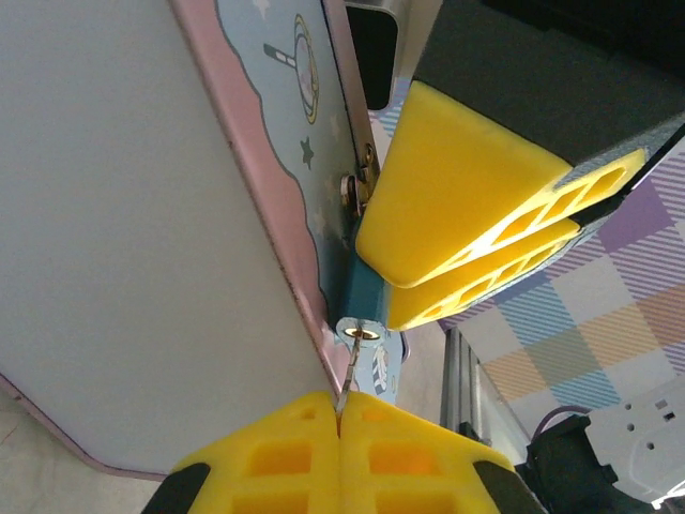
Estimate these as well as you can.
Is the gap between the camera and the spot at pixel (529, 218) smaller than 0.04 metres?
(A) Yes
(B) No
(B)
Straight-line distance, the spot at pixel (486, 230) to the pale-blue cartoon-print tin at (161, 213)?
(A) 0.063 metres
(B) 0.116 metres
(C) 0.212 metres
(D) 0.034 metres
(A)
Which has more distance from the camera: the small blue block padlock at (371, 305) or the spot at pixel (202, 76)?
(A) the small blue block padlock at (371, 305)
(B) the spot at pixel (202, 76)
(A)
please estimate depth for the pale-blue cartoon-print tin at (161, 213)
(A) 0.149 metres
(B) 0.045 metres
(C) 0.082 metres
(D) 0.025 metres
(C)
Which is the more distant of the spot at pixel (481, 466) and the spot at pixel (286, 292)?
(A) the spot at pixel (286, 292)
(B) the spot at pixel (481, 466)
(A)
